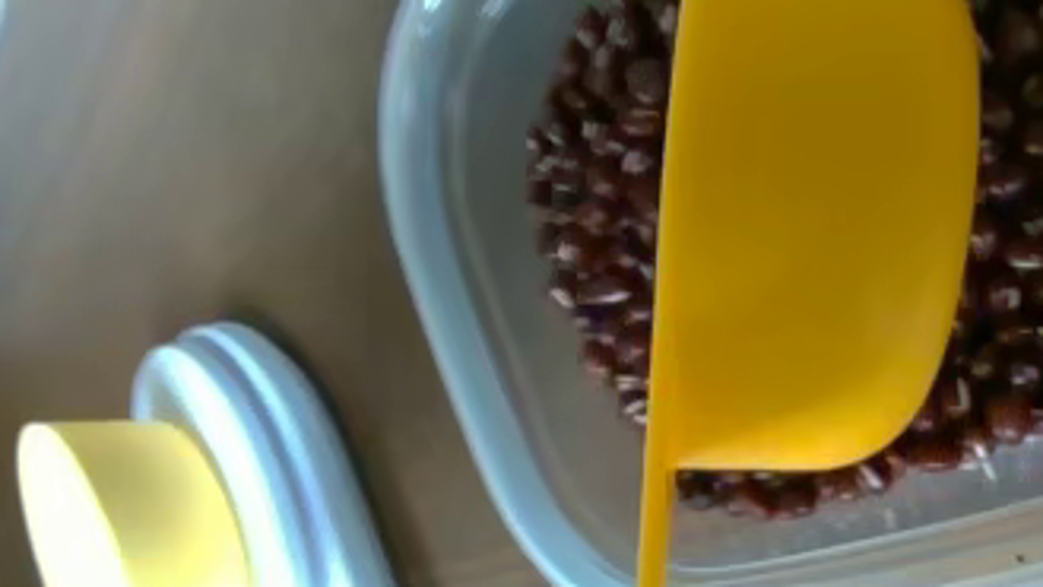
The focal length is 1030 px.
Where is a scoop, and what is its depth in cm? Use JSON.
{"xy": [816, 204], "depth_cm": 9.2}
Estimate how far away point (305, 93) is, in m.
0.355
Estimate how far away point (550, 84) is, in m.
0.183
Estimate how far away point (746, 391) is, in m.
0.095
